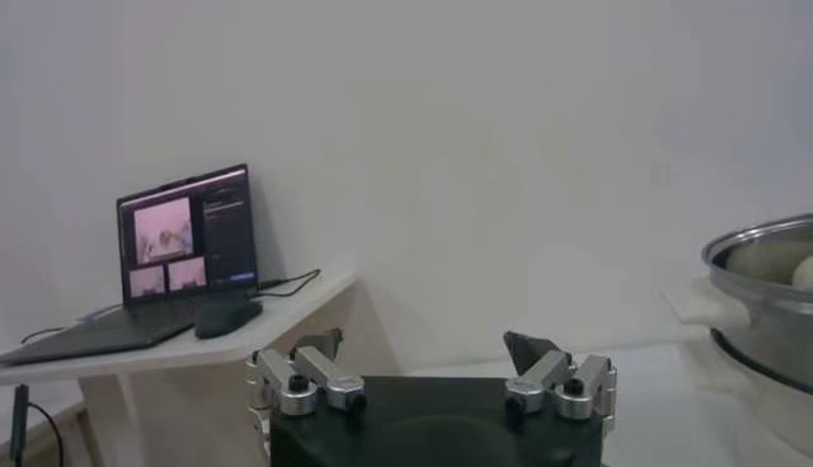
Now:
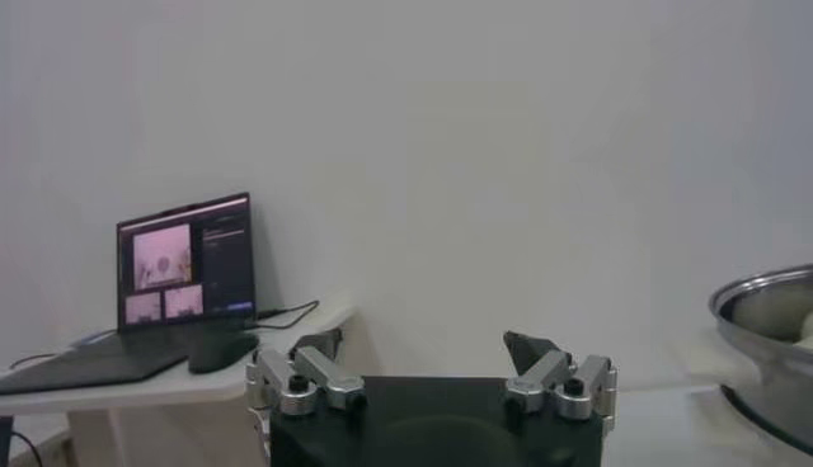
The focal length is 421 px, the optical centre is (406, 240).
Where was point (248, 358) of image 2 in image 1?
[252, 323]
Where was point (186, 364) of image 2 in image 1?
[192, 331]
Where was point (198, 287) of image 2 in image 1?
[200, 259]
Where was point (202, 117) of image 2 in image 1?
[196, 88]
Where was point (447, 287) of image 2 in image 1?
[447, 252]
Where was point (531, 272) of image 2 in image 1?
[530, 235]
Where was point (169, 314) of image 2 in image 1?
[173, 286]
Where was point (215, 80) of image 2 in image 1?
[207, 50]
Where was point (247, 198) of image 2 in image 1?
[245, 169]
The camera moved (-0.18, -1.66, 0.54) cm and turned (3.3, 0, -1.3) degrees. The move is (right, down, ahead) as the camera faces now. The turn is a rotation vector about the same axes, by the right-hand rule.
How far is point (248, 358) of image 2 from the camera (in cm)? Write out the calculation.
Match in image 1: (252, 323)
Lens distortion: small
Corrected for the turn = (252, 323) rotated by (-3.3, 0, 1.3) degrees = (248, 345)
Parallax in y = 345 - 358 = -13 px
Pixels from centre = 345 - 240 = 105 px
Depth = (focal length × move down - pixels from centre × move ahead) / parallax = (421 × (-1.66) - 105 × 0.54) / (-13) = (-698.86 - 56.7) / (-13) = -755.56 / (-13) = 58.1 cm
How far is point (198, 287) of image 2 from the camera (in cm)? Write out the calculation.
Match in image 1: (200, 259)
Lens distortion: small
Corrected for the turn = (200, 259) rotated by (-3.3, 0, 1.3) degrees = (199, 279)
Parallax in y = 279 - 287 = -8 px, too small to triangulate
Depth by eye ≈ 85.5 cm
